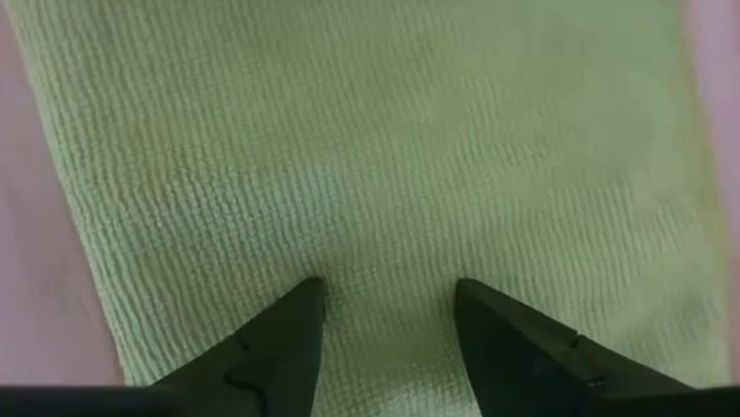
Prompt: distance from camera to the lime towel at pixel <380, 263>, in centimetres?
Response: 11 centimetres

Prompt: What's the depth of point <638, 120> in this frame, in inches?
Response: 5 inches

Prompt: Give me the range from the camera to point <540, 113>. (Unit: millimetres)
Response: 117 millimetres

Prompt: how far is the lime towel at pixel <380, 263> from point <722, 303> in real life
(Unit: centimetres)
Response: 10 centimetres

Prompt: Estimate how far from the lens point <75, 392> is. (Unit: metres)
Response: 0.03 metres

